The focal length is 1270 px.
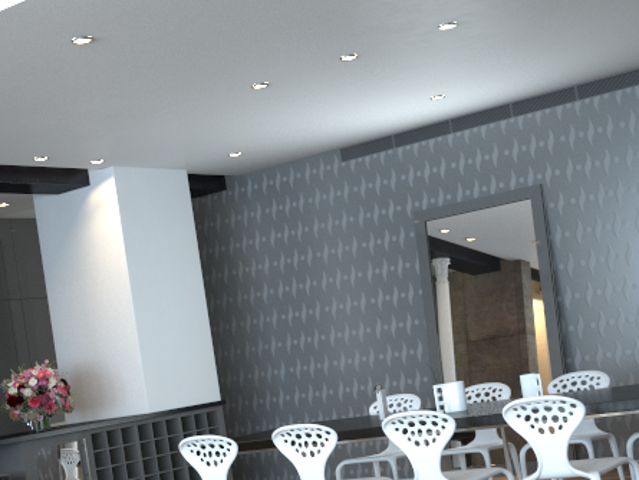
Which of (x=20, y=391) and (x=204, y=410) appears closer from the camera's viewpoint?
(x=20, y=391)

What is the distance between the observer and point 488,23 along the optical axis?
7.73 m

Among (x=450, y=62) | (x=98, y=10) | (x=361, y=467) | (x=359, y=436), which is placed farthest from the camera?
(x=361, y=467)

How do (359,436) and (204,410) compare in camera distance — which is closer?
(359,436)

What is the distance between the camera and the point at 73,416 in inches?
427

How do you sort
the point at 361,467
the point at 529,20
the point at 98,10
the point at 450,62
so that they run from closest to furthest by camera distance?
the point at 98,10 < the point at 529,20 < the point at 450,62 < the point at 361,467

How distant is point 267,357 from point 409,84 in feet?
12.3

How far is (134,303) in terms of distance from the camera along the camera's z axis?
34.3 feet

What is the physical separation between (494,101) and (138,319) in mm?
3396

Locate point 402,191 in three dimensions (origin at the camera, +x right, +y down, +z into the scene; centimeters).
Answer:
(72, -41, 1108)

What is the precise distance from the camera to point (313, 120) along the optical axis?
9910mm

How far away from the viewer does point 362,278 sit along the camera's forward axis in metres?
11.3

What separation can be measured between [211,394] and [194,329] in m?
0.59

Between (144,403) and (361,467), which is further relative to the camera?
(361,467)

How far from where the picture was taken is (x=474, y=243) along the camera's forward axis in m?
10.6

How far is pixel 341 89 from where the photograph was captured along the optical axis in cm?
896

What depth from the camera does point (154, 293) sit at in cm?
1068

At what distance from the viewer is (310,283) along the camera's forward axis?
11.6 metres

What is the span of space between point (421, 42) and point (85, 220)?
3.97 meters

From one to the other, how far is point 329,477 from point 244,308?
180 centimetres

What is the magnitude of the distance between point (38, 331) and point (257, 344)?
2270 mm

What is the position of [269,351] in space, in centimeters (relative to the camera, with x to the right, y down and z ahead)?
(-47, 105, 1193)

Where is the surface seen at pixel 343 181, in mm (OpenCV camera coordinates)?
(216, -515, 11431)
